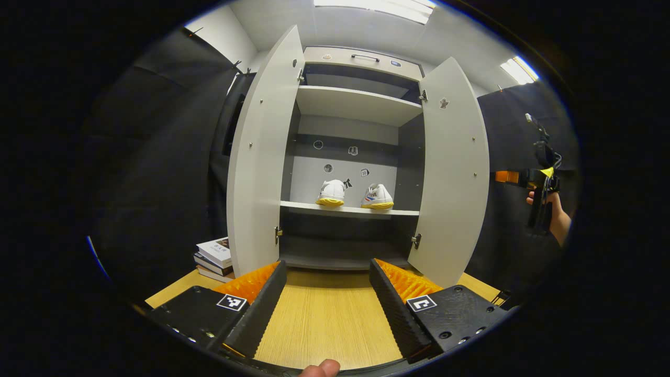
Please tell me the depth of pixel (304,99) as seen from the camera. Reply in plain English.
In this image, the depth of pixel (304,99) is roughly 56 centimeters.
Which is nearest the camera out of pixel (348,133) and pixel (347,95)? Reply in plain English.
Of pixel (348,133) and pixel (347,95), the camera is closer to pixel (347,95).
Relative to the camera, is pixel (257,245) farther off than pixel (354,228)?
no
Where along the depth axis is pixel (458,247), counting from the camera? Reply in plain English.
In this image, the depth of pixel (458,247) is roughly 30 centimeters.
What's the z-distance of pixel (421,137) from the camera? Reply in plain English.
From the look of it, pixel (421,137) is 53 centimeters from the camera.
